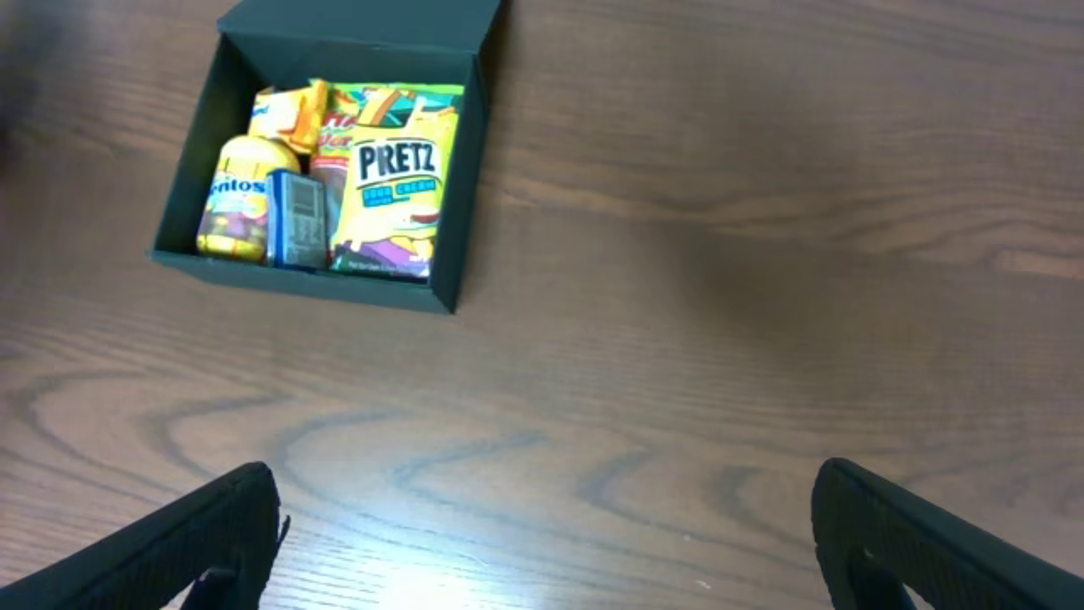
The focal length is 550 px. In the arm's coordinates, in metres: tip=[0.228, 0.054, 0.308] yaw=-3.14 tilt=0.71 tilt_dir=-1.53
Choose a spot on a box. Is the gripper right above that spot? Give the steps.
Box: at (341, 41)
Going straight down, the gripper lands at: (550, 469)
Error right in the image ≈ -0.155 m
Error up in the image ≈ 0.299 m
Image right, in the arm's axes = (cos(yaw), sin(yaw)) = (cos(-3.14), sin(-3.14)) = (-1.000, -0.002)
Image up, in the arm's axes = (-sin(yaw), cos(yaw)) = (0.002, -1.000)
Move = error right × image right + error up × image up = -0.155 × (-1.000, -0.002) + 0.299 × (0.002, -1.000) = (0.156, -0.299) m
New position = tip + move = (0.228, 0.054) + (0.156, -0.299) = (0.384, -0.245) m
Length of the move = √(0.156² + (-0.299)²) = 0.337 m
Lined up (within 0.02 m)? 0.337 ≥ 0.02, so no
